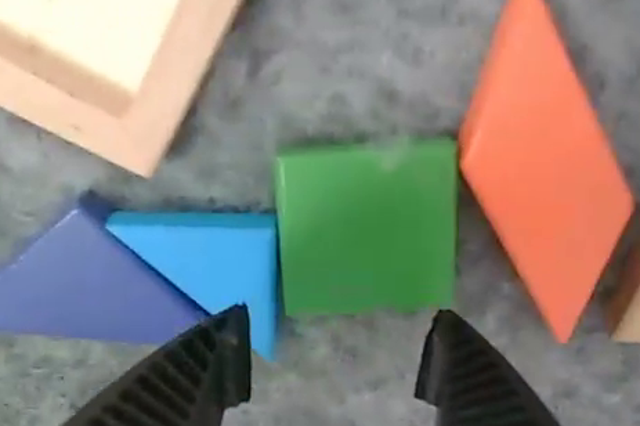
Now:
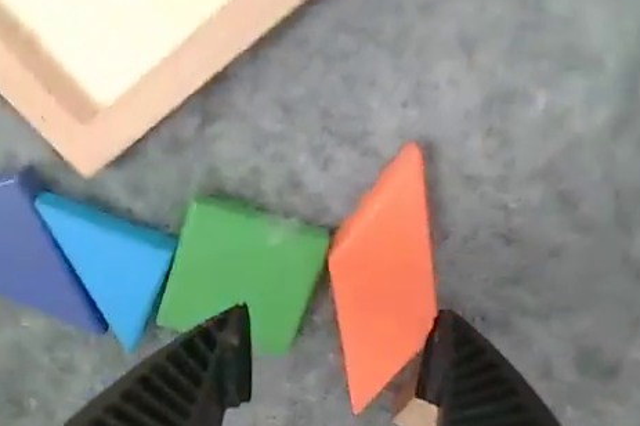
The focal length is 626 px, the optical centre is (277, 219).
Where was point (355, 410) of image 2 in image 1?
[561, 339]
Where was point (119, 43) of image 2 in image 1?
[125, 9]
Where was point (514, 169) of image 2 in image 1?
out of view
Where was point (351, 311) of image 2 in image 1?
[515, 223]
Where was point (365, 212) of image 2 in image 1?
[488, 92]
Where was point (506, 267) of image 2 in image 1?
out of view
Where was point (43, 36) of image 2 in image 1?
[44, 37]
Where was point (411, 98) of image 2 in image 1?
out of view
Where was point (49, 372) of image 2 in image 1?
hidden
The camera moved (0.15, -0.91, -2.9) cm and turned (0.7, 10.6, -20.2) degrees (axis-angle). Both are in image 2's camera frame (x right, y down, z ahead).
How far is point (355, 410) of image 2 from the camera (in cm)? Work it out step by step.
Match in image 1: (561, 339)
Lens distortion: small
Corrected for the turn = (561, 339) rotated by (-0.7, -10.6, 20.2) degrees = (378, 406)
Shift in x = 378 - 355 = 23 px
Pixels from centre = 378 - 277 = 101 px
Depth = (focal length * move right - pixels from centre * move ahead) / shift = (626 * 0.15 - 101 * (-2.9)) / 23 = (93.9 - (-292.9)) / 23 = 386.8 / 23 = 16.8 cm
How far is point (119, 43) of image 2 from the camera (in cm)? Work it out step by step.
Match in image 1: (125, 9)
Lens distortion: small
Corrected for the turn = (125, 9) rotated by (-0.7, -10.6, 20.2) degrees = (86, -56)
Shift in y = -56 - 43 = -99 px
Pixels from centre = -56 - 219 = -275 px
Depth = (focal length * move down - pixels from centre * move ahead) / shift = (626 * (-0.91) - (-275) * (-2.9)) / (-99) = (-569.66 - 797.5) / (-99) = -1367.16 / (-99) = 13.8 cm
